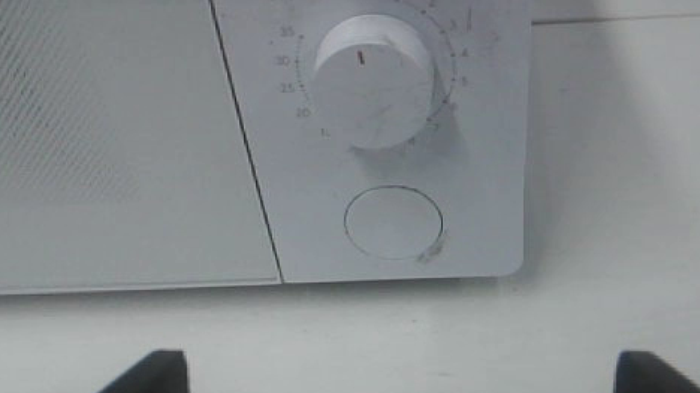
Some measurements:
Am I right that the button is wider than 80 millimetres? Format: JSON Answer: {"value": false}
